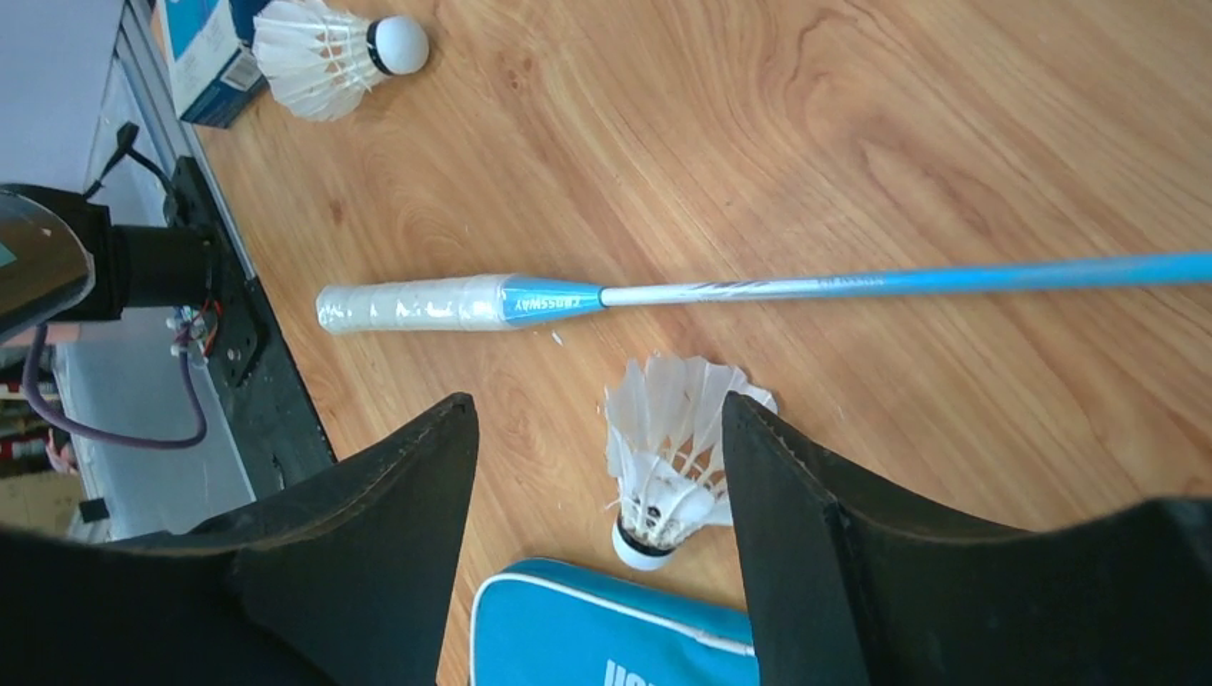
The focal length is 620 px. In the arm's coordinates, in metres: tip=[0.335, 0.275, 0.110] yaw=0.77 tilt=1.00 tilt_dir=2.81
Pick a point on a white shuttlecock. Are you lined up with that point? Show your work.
White shuttlecock: pixel (666, 399)
Spot straight below the gripper: (731, 382)
Error right in the image ≈ -0.014 m
Error up in the image ≈ -0.004 m
Image right, in the arm's axes = (cos(yaw), sin(yaw)) = (cos(0.77), sin(0.77)) = (0.718, 0.696)
Image up, in the arm's axes = (-sin(yaw), cos(yaw)) = (-0.696, 0.718)
Move = error right × image right + error up × image up = -0.014 × (0.718, 0.696) + (-0.004) × (-0.696, 0.718) = (-0.007, -0.013) m
Target = tip + move = (0.335, 0.275) + (-0.007, -0.013) = (0.328, 0.262) m
Length of the move = √((-0.007)² + (-0.013)²) = 0.015 m
Lined up (within 0.02 m)? 0.015 < 0.02, so yes
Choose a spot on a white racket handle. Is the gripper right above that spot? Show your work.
White racket handle: pixel (443, 303)
Spot straight below the gripper: (731, 382)
Error right in the image ≈ -0.136 m
Error up in the image ≈ 0.031 m
Image right, in the arm's axes = (cos(yaw), sin(yaw)) = (cos(0.77), sin(0.77)) = (0.718, 0.696)
Image up, in the arm's axes = (-sin(yaw), cos(yaw)) = (-0.696, 0.718)
Move = error right × image right + error up × image up = -0.136 × (0.718, 0.696) + 0.031 × (-0.696, 0.718) = (-0.119, -0.072) m
Target = tip + move = (0.335, 0.275) + (-0.119, -0.072) = (0.216, 0.203) m
Length of the move = √((-0.119)² + (-0.072)²) = 0.139 m
Lined up (within 0.02 m)? 0.139 ≥ 0.02, so no
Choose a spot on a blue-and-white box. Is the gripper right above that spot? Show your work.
Blue-and-white box: pixel (216, 79)
Spot straight below the gripper: (731, 382)
Error right in the image ≈ -0.364 m
Error up in the image ≈ 0.189 m
Image right, in the arm's axes = (cos(yaw), sin(yaw)) = (cos(0.77), sin(0.77)) = (0.718, 0.696)
Image up, in the arm's axes = (-sin(yaw), cos(yaw)) = (-0.696, 0.718)
Move = error right × image right + error up × image up = -0.364 × (0.718, 0.696) + 0.189 × (-0.696, 0.718) = (-0.393, -0.118) m
Target = tip + move = (0.335, 0.275) + (-0.393, -0.118) = (-0.058, 0.157) m
Length of the move = √((-0.393)² + (-0.118)²) = 0.410 m
Lined up (within 0.02 m)? 0.410 ≥ 0.02, so no
